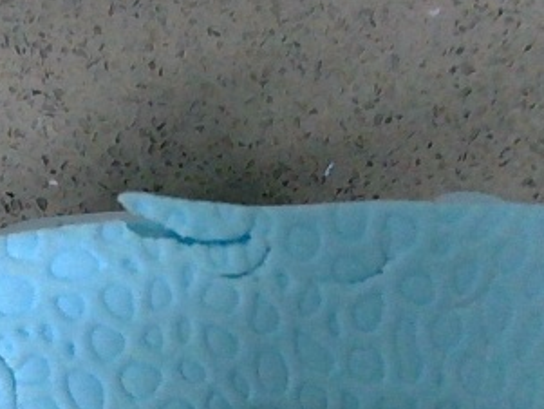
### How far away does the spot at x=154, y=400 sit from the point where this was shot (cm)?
6.2 cm.

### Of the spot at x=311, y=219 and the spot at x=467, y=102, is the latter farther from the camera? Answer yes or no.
Yes.

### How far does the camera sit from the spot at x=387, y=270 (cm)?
6.6 cm.

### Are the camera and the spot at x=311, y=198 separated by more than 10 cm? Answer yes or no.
Yes.

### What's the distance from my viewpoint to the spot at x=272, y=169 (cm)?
19.9 cm.

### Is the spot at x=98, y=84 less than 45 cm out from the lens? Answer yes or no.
Yes.

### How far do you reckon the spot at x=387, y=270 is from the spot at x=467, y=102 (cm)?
15.4 cm.

